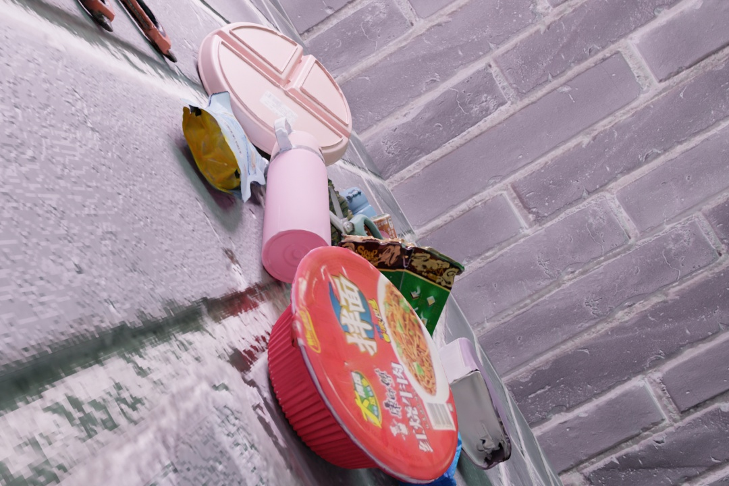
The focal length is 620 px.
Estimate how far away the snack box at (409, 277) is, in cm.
69.7
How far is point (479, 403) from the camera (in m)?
0.908
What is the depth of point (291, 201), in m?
0.602
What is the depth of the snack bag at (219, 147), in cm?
62.9
